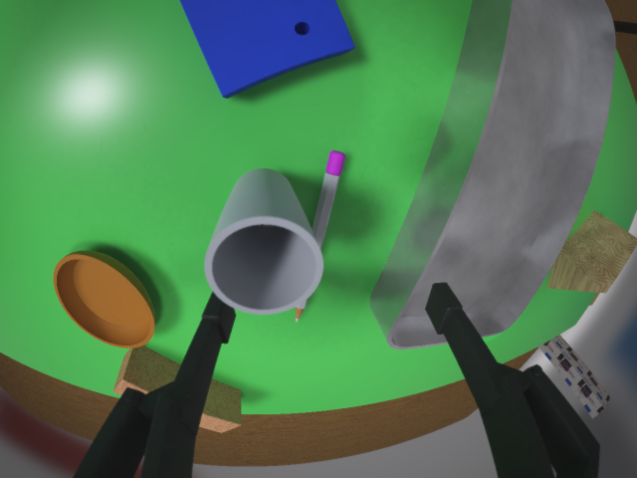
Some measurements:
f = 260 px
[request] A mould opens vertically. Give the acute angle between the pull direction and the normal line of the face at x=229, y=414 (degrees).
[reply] Approx. 90 degrees.
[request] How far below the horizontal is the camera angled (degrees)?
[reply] Approx. 58 degrees.
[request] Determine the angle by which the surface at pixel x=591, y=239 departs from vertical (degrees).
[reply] Approx. 0 degrees.
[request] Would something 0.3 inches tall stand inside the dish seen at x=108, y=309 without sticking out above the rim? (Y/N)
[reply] Y.
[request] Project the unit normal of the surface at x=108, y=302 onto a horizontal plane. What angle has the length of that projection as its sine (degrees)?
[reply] Approx. 0 degrees.
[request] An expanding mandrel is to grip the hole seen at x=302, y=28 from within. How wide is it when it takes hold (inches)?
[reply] Approx. 0.3 inches.
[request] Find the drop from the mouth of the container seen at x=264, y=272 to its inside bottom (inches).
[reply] Approx. 2.4 inches.
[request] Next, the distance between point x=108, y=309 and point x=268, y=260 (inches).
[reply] Approx. 5.9 inches.
